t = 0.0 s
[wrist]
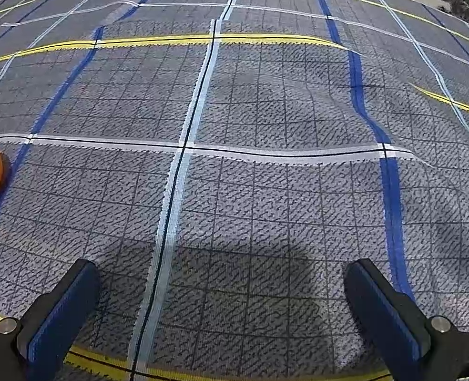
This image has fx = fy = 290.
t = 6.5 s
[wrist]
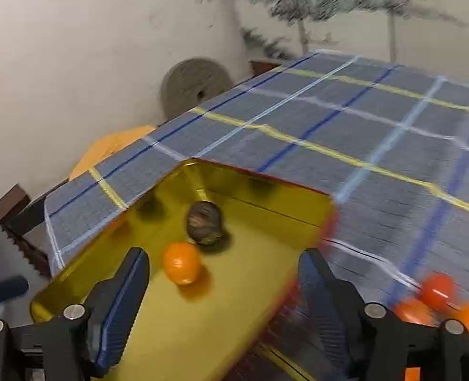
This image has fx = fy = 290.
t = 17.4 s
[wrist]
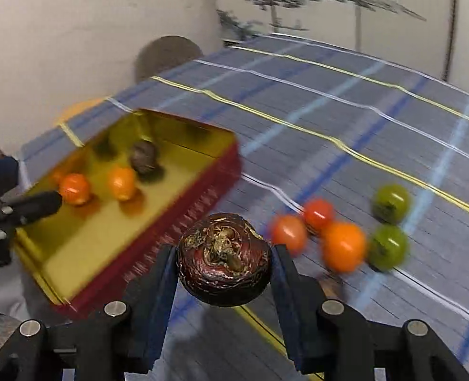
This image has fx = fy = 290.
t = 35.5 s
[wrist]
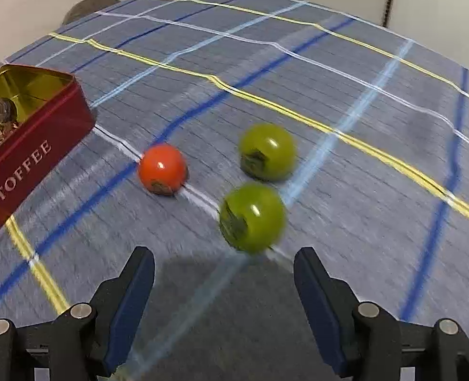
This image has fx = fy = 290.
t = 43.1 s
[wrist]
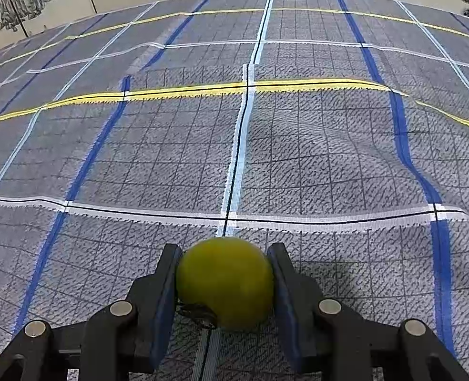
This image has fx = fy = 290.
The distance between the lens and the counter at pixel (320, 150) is 15.9 centimeters.
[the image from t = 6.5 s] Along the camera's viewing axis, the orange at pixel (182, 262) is 23.7 centimeters out.
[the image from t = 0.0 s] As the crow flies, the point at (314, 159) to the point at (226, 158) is 4.5 centimeters.
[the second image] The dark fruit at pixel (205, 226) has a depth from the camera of 27.1 centimeters.
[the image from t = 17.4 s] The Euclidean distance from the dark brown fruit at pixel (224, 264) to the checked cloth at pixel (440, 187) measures 27.9 centimeters.
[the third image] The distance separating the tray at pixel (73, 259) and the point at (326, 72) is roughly 50.0 centimeters.
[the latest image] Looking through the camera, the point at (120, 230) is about 14.8 centimeters away.
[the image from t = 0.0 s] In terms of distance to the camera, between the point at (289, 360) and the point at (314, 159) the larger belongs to the point at (314, 159).
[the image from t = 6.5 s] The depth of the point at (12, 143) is 121.3 centimeters.
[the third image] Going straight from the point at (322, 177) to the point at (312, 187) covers 2.0 centimeters.
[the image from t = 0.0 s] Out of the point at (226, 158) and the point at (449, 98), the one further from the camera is the point at (449, 98).
